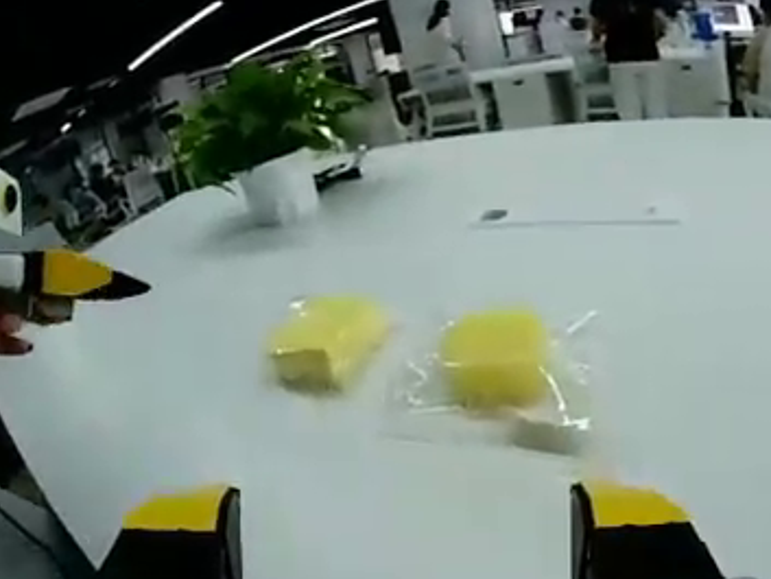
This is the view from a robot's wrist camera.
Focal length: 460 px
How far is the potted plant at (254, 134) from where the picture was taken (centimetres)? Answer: 77.0 cm or so.
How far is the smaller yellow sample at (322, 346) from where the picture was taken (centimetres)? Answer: 37.1 cm or so.
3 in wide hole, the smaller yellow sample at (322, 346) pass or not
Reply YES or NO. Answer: NO.
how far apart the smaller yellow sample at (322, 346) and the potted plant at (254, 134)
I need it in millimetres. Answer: 553 mm
